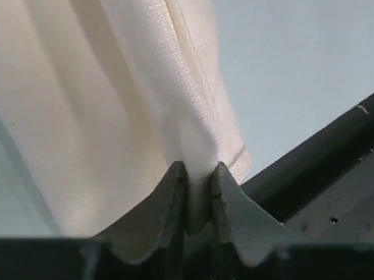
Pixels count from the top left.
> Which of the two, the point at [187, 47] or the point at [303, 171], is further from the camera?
point at [303, 171]
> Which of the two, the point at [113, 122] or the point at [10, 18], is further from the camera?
point at [113, 122]
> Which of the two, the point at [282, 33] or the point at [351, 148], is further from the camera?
point at [351, 148]
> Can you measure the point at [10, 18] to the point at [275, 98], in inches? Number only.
5.9
